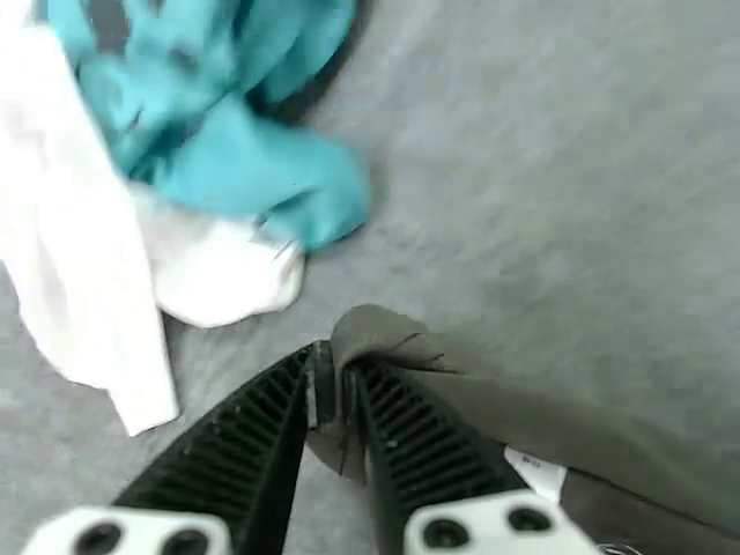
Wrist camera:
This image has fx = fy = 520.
the spot at pixel column 142, row 461 vs the spot at pixel column 445, row 452 depth delta: 0.162 meters
the spot at pixel column 638, row 318 vs the spot at pixel column 488, row 478 depth delta: 0.186 meters
the spot at pixel column 681, row 394 vs the spot at pixel column 124, row 332 depth delta: 0.042 meters
distance camera to the spot at pixel column 707, row 27: 0.263 meters
distance from the spot at pixel column 638, row 318 to the spot at pixel column 445, row 452: 0.221 meters
